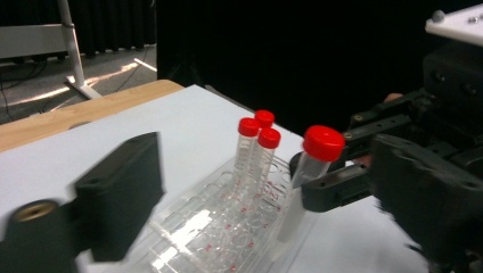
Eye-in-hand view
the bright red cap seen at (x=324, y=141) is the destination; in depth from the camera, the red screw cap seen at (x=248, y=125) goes closer
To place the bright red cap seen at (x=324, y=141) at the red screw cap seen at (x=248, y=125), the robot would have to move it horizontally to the left in the image.
